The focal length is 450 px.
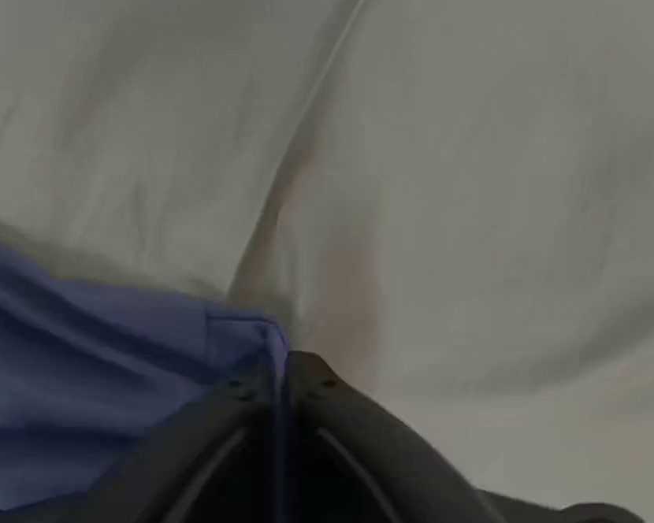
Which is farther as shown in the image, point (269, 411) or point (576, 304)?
point (576, 304)

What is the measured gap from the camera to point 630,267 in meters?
0.13

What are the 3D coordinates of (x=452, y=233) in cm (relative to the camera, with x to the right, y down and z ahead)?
(3.4, -0.7, 12.0)

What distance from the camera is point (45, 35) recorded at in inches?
4.26

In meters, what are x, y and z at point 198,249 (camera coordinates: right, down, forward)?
(-0.032, -0.003, 0.108)

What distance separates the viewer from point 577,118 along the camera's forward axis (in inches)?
5.29

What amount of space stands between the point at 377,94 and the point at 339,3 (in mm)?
35

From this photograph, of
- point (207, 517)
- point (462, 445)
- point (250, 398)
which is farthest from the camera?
point (462, 445)

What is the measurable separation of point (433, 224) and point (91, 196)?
9.2 cm

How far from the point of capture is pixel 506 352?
11.8 cm

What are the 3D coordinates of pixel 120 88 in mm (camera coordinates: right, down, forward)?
(-58, -48, 110)

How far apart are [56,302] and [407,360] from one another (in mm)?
93

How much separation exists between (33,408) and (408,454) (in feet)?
0.31

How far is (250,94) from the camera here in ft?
0.38

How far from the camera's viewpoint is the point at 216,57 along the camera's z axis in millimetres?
116

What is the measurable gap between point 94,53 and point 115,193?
0.05m

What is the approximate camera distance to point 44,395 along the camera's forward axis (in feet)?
0.33

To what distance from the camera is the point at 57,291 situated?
0.339 feet

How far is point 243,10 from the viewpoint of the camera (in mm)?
119

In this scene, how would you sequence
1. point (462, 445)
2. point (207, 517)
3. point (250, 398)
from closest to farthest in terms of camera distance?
1. point (207, 517)
2. point (250, 398)
3. point (462, 445)

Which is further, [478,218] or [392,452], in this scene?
[478,218]

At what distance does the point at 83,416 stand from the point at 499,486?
0.11m

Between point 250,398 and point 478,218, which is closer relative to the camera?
point 250,398
